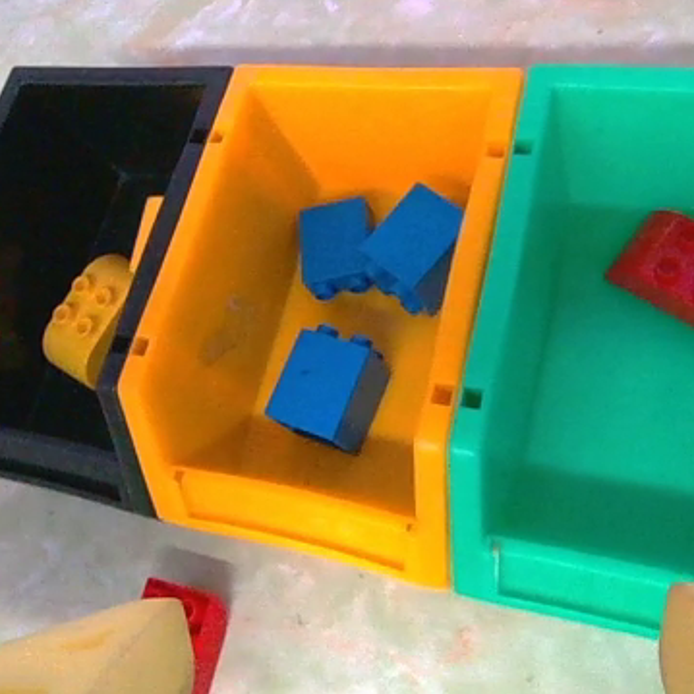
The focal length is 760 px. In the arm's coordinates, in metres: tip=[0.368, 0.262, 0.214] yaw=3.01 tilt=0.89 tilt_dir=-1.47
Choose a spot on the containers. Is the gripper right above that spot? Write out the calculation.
Containers: pixel (292, 520)
Going straight down, the gripper lands at: (580, 649)
Gap right in the picture ~ -0.094 m
Gap up in the picture ~ 0.045 m
Picture right, in the arm's axes = (cos(yaw), sin(yaw)) = (cos(3.01), sin(3.01)) = (-0.991, 0.131)
Picture up, in the arm's axes = (-sin(yaw), cos(yaw)) = (-0.131, -0.991)
Move = gap right * picture right + gap up * picture up = -0.094 * (-0.991, 0.131) + 0.045 * (-0.131, -0.991) = (0.087, -0.057) m
New position = tip + move = (0.368, 0.262) + (0.087, -0.057) = (0.455, 0.205) m
Distance to move = sqrt(0.087**2 + (-0.057)**2) = 0.104 m
Lined up (within 0.02 m)? 0.104 >= 0.02, so no
